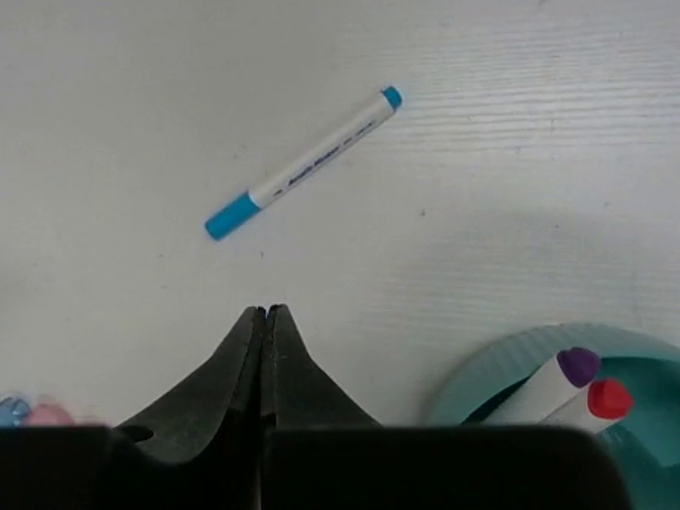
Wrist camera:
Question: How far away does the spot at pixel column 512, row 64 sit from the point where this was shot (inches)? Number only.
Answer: 11.9

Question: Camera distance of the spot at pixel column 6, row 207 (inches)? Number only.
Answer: 13.6

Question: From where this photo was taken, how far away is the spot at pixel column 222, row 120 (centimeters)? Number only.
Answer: 32.4

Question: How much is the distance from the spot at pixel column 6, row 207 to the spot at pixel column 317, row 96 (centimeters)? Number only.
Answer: 20.0

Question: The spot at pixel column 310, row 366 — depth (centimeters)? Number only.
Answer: 10.3

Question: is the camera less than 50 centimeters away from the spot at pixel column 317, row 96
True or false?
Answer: True.

